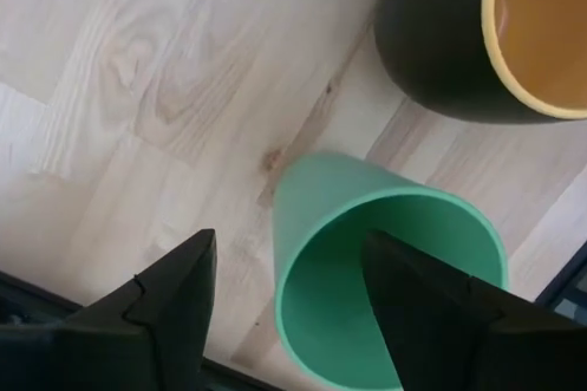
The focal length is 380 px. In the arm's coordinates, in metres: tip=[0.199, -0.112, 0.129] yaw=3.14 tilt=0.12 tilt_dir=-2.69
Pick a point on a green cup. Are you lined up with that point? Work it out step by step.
Green cup: pixel (340, 197)
Spot straight below the gripper: (248, 148)
Error right in the picture ≈ 0.024 m
Error up in the picture ≈ 0.005 m (measured in the arm's xy plane; from this camera angle, the point appears below the landing spot)
Picture right, in the arm's axes = (cos(yaw), sin(yaw)) = (cos(3.14), sin(3.14)) = (-1.000, 0.002)
Picture up, in the arm's axes = (-sin(yaw), cos(yaw)) = (-0.002, -1.000)
Move = error right × picture right + error up × picture up = 0.024 × (-1.000, 0.002) + 0.005 × (-0.002, -1.000) = (-0.024, -0.005) m
Target = tip + move = (0.199, -0.112) + (-0.024, -0.005) = (0.175, -0.117) m
Distance to move = √((-0.024)² + (-0.005)²) = 0.025 m
Lined up (within 0.02 m)? 0.025 ≥ 0.02, so no
